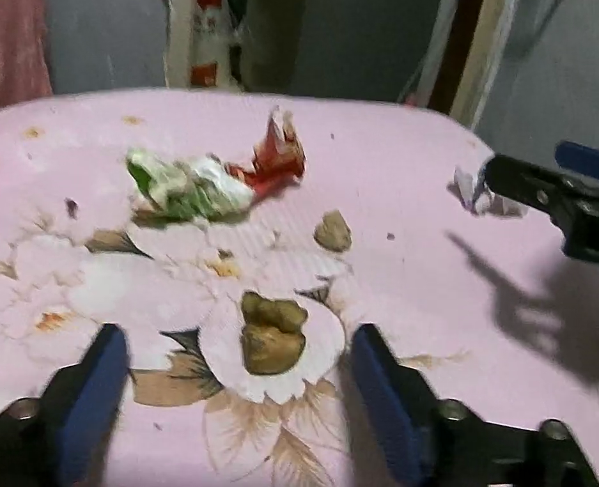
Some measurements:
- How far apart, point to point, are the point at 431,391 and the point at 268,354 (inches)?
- They're about 2.2 in apart.
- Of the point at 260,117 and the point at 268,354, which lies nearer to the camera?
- Going with the point at 268,354.
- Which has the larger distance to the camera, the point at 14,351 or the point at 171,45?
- The point at 171,45 sits farther back.
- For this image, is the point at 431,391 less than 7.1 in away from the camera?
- yes
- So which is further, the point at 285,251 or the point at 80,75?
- That's the point at 80,75.
